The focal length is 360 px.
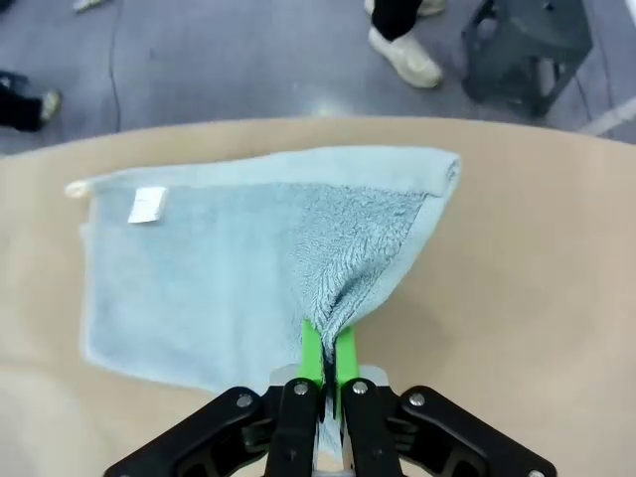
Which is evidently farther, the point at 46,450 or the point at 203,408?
the point at 46,450

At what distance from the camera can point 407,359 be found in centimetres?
27.3

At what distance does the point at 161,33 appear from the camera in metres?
1.270

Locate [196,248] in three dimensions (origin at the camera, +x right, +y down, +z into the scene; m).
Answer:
(-0.106, 0.002, 0.294)

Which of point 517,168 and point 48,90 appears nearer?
point 517,168

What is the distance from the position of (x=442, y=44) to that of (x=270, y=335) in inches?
49.17

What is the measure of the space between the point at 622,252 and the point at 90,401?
563 mm

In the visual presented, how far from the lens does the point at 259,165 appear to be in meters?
0.280

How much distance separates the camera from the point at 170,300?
0.300 meters

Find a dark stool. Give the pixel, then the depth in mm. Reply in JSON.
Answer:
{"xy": [527, 44], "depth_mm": 743}

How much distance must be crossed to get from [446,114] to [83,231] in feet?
3.712

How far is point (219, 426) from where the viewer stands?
0.087m

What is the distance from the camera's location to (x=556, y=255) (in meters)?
0.254

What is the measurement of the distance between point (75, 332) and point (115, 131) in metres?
1.298

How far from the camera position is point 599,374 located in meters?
0.247

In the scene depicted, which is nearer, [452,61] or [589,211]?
[589,211]

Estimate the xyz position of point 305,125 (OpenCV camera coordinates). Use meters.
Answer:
(-0.012, -0.098, 0.281)

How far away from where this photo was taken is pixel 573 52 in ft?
2.273
